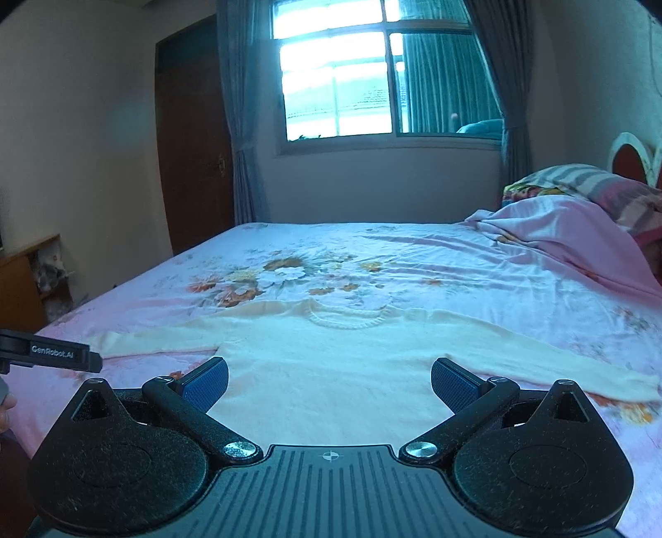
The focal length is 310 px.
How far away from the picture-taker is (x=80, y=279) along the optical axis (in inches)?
73.16

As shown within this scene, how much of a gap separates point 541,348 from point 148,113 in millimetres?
3293

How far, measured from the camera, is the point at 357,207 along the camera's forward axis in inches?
83.69

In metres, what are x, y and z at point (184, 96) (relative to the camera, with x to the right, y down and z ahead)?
(-1.301, -1.685, 2.143)

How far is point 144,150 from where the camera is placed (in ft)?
7.630

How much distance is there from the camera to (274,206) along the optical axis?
7.577 ft

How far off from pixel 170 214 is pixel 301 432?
2891 mm

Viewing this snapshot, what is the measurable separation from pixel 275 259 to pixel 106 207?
2.088 meters

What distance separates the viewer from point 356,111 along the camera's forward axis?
6.667 ft

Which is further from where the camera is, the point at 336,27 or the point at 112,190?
the point at 112,190

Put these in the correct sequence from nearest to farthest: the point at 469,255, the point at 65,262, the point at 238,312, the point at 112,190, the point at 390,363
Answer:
1. the point at 390,363
2. the point at 238,312
3. the point at 469,255
4. the point at 65,262
5. the point at 112,190

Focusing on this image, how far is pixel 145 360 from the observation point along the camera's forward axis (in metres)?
0.495

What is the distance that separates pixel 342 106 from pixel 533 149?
4.623 ft

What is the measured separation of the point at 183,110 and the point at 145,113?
18.48 inches

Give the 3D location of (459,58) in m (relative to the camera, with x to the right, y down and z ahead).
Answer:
(0.954, -1.685, 1.684)

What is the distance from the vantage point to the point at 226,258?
108.5 cm

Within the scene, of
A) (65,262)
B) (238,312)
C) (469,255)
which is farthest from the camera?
(65,262)

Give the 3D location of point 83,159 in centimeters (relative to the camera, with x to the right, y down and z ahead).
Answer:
(-198.5, -101.4, 172.7)

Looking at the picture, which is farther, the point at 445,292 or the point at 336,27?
the point at 336,27

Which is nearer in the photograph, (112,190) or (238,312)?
(238,312)

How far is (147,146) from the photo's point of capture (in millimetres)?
2346

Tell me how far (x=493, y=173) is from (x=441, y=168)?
0.370 metres

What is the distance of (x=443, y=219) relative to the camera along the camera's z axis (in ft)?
6.485
